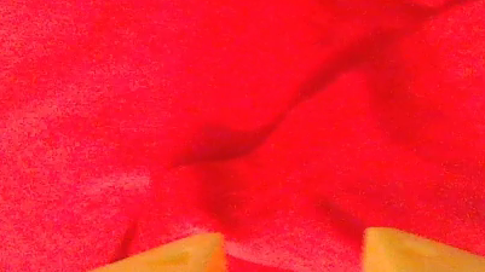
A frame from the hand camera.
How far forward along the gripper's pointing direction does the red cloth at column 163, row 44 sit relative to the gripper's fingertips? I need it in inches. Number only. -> 3.2
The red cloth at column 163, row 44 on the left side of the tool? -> Yes.
